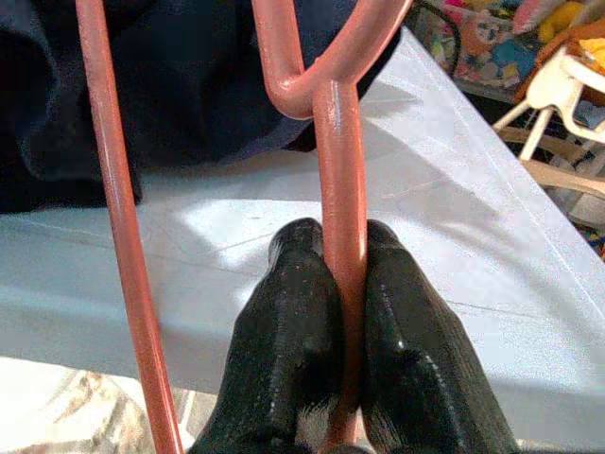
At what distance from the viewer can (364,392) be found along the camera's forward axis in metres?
0.069

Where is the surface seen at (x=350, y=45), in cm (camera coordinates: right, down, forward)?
(0.9, -3.2, 6.9)

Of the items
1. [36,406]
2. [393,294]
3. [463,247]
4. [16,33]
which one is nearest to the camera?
[393,294]

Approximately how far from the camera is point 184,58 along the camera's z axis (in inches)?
5.62

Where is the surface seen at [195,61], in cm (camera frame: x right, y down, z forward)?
(-4.0, -6.1, 14.5)

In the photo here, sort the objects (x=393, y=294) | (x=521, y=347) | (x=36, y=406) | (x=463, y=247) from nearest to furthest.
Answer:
1. (x=393, y=294)
2. (x=521, y=347)
3. (x=463, y=247)
4. (x=36, y=406)

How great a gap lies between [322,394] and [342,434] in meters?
0.016

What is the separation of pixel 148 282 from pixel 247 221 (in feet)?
0.168

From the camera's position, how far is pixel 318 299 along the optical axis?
0.211 feet

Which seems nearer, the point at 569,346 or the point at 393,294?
the point at 393,294

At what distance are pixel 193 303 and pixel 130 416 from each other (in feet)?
2.588

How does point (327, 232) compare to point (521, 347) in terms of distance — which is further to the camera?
point (521, 347)

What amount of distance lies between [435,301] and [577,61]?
4.681 feet

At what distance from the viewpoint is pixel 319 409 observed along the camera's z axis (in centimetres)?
6.1

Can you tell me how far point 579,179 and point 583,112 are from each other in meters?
0.212

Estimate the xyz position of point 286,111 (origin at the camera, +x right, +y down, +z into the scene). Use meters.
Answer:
(-0.003, -0.025, 0.085)

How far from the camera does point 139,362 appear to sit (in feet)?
0.368

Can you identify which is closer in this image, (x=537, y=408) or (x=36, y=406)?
(x=537, y=408)

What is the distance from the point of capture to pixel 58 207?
0.475 feet

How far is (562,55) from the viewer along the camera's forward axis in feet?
3.947

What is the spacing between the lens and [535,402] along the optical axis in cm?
12.9

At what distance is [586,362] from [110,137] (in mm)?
182

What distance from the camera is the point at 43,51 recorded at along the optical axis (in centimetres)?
10.6
